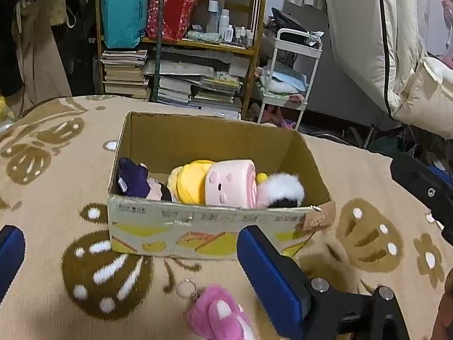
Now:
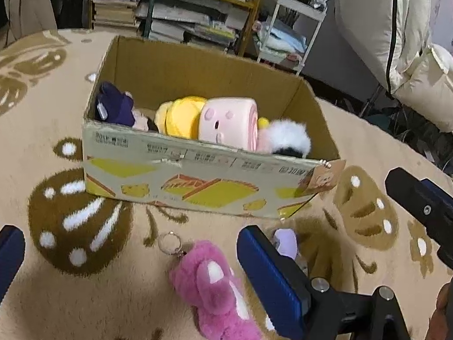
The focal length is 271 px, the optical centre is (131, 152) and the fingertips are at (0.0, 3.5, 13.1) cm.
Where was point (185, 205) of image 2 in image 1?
[198, 256]
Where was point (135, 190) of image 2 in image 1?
[153, 247]
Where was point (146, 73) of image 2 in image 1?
[158, 143]
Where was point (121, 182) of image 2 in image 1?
[141, 241]
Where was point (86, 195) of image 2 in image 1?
[112, 252]
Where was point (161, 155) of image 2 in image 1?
[173, 218]
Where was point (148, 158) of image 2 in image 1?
[162, 221]
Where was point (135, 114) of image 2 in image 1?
[150, 182]
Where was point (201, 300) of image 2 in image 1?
[213, 333]
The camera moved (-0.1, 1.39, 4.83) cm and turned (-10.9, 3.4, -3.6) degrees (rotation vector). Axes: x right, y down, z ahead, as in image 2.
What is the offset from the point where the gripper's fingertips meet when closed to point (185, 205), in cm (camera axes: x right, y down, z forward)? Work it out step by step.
Match in image 1: (198, 256)
Lens distortion: too large to triangulate
Depth ≈ 27.4 cm
Right of the camera ≈ 5.7 cm
Down from the camera ≈ 5.6 cm
Offset = (right, down, depth) - fingertips = (5.7, 5.6, 27.4) - (0.0, 3.5, 13.1) = (5.7, 2.1, 14.3) cm
Is that point where the fingertips would close? no
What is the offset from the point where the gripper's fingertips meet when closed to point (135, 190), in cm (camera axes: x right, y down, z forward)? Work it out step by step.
Match in image 1: (153, 247)
Lens distortion: small
Without the rotation = (153, 247) rotated by (10.9, -3.4, 3.6) degrees = (132, 193)
Shift in x = 132 - 135 = -3 px, too small to triangulate
Depth ≈ 26.2 cm
Right of the camera = (x - centre x) * depth / focal length = (135 - 131) * 26.2 / 271 = 0.4 cm
Down from the camera = (y - centre y) * depth / focal length = (190 - 152) * 26.2 / 271 = 3.7 cm
Offset = (right, down, depth) - fingertips = (0.4, 3.7, 26.2) - (0.0, 3.5, 13.1) = (0.4, 0.2, 13.1) cm
Is that point where the fingertips would close? no
